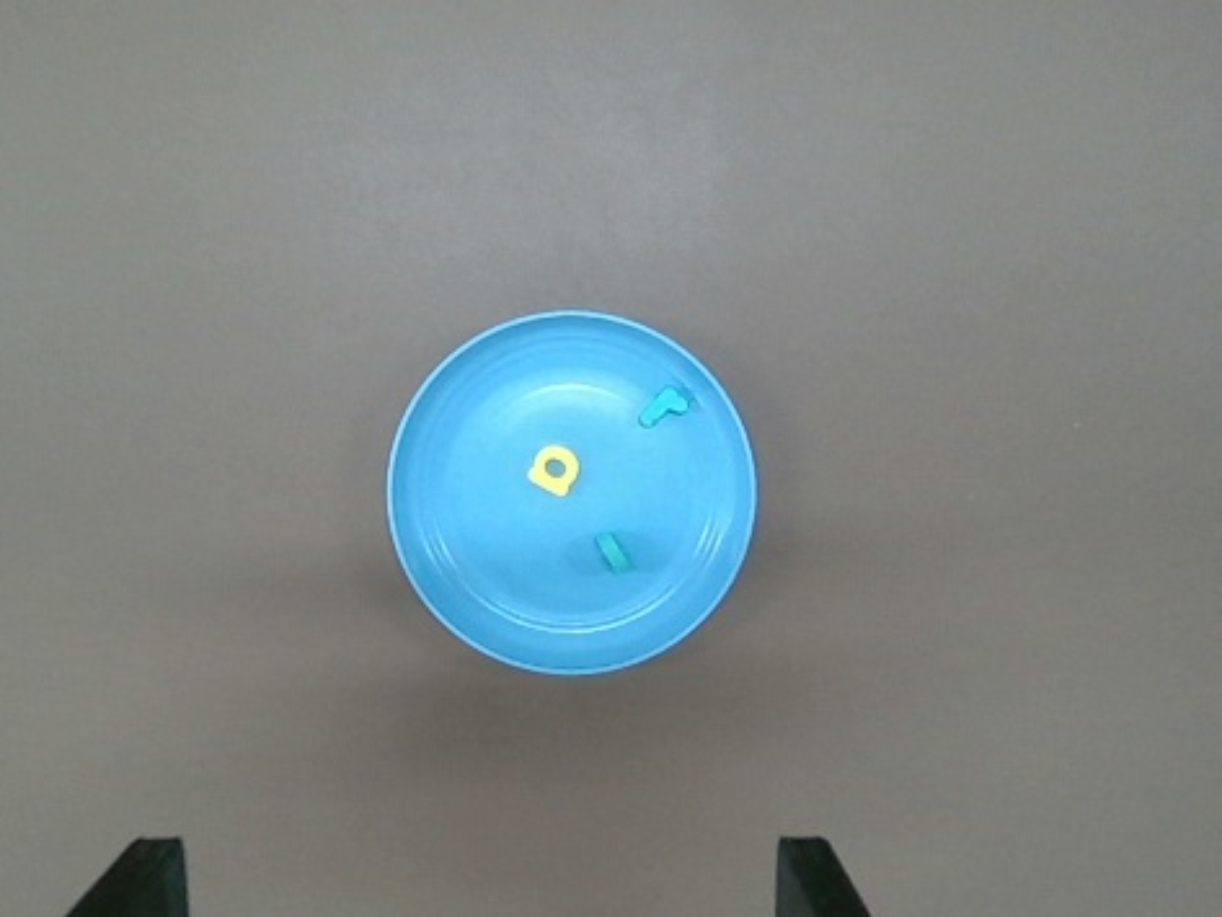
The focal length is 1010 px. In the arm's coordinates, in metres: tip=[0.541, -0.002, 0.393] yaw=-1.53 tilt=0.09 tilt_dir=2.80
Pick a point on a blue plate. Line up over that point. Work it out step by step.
Blue plate: pixel (572, 455)
Spot straight below the gripper: (553, 472)
Offset right in the image ≈ 0.010 m
Offset up in the image ≈ 0.009 m
Image right, in the arm's axes = (cos(yaw), sin(yaw)) = (cos(-1.53), sin(-1.53)) = (0.041, -0.999)
Image up, in the arm's axes = (-sin(yaw), cos(yaw)) = (0.999, 0.041)
Move = offset right × image right + offset up × image up = 0.010 × (0.041, -0.999) + 0.009 × (0.999, 0.041) = (0.009, -0.010) m
Target = tip + move = (0.541, -0.002) + (0.009, -0.010) = (0.550, -0.012) m
Length of the move = √(0.009² + (-0.010)²) = 0.013 m
Lined up before moving (within 0.02 m)? 0.013 < 0.02, so yes
